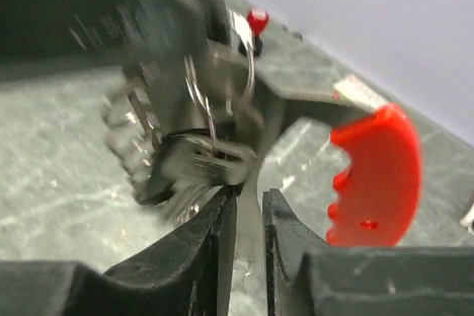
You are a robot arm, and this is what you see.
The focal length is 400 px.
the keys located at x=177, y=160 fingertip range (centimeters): 5
